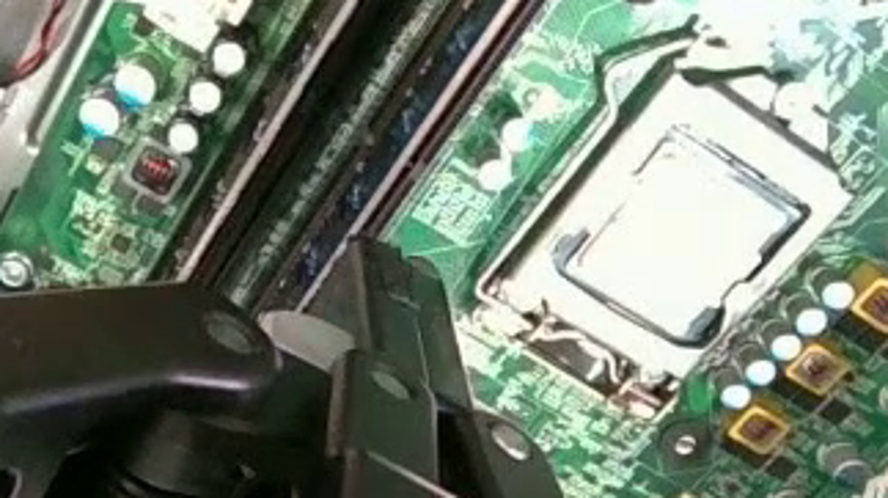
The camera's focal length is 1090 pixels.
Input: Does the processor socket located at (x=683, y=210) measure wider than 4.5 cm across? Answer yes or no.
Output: Yes.
